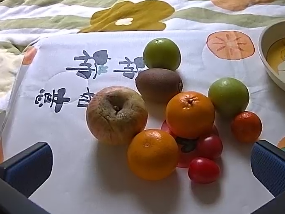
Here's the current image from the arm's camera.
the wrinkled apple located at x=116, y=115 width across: 73 millimetres
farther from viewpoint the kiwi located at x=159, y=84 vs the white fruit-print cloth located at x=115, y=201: the kiwi
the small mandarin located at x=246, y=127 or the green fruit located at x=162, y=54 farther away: the green fruit
